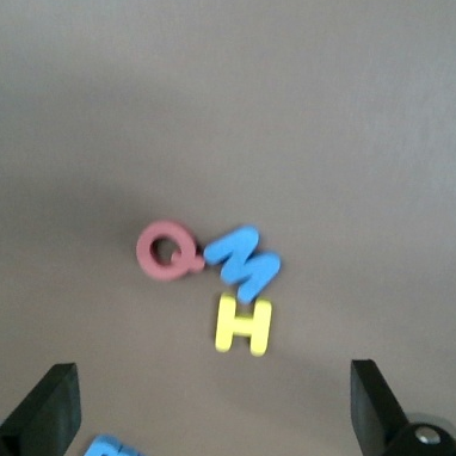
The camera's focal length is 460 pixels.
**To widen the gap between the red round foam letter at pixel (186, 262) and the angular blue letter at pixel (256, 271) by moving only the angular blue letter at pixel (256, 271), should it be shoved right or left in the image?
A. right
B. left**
A

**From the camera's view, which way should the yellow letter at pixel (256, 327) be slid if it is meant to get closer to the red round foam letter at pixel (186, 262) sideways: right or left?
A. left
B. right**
A

